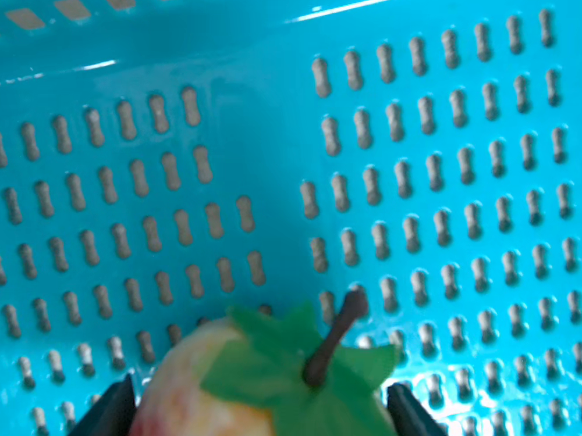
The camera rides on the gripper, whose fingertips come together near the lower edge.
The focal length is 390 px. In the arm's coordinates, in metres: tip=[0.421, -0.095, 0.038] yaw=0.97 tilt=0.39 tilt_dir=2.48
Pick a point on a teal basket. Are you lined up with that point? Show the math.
Teal basket: at (84, 27)
Spot straight below the gripper: (255, 409)
Error right in the image ≈ -0.040 m
Error up in the image ≈ 0.085 m
Image right, in the arm's axes = (cos(yaw), sin(yaw)) = (cos(0.97), sin(0.97)) = (0.565, 0.825)
Image up, in the arm's axes = (-sin(yaw), cos(yaw)) = (-0.825, 0.565)
Move = error right * image right + error up * image up = -0.040 * (0.565, 0.825) + 0.085 * (-0.825, 0.565) = (-0.093, 0.015) m
Goal = tip + move = (0.421, -0.095) + (-0.093, 0.015) = (0.328, -0.080) m
Length of the move = sqrt((-0.093)^2 + 0.015^2) = 0.094 m
Lined up (within 0.02 m)? 0.094 >= 0.02, so no
